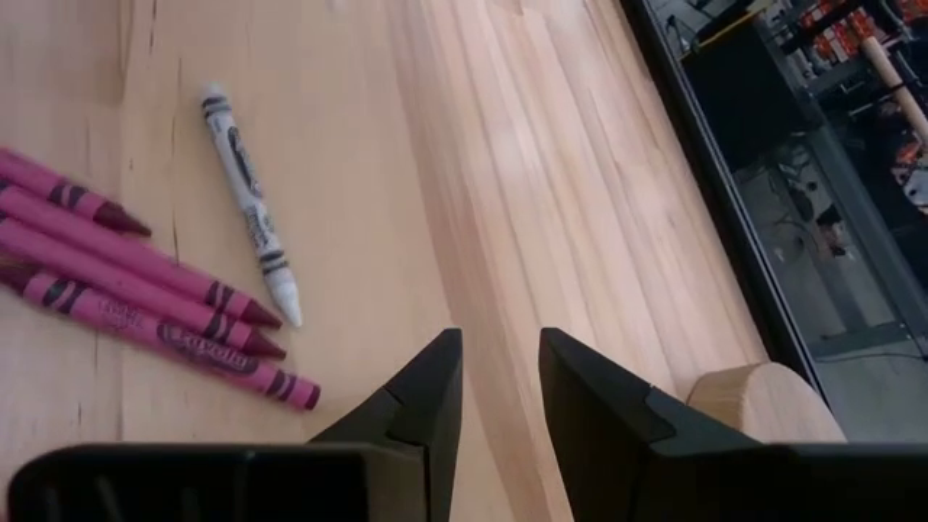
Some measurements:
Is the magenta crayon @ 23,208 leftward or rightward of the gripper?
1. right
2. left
2
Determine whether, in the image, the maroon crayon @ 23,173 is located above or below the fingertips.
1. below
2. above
2
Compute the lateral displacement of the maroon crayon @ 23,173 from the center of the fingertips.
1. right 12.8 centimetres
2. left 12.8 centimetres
2
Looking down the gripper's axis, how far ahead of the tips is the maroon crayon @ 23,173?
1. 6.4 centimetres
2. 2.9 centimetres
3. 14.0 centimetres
2
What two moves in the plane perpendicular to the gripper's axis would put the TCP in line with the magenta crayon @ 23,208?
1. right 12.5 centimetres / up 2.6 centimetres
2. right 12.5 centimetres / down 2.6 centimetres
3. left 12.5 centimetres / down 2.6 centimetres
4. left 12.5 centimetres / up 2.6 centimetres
4
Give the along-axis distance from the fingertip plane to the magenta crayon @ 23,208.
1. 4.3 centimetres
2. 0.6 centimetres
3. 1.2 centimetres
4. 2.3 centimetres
4
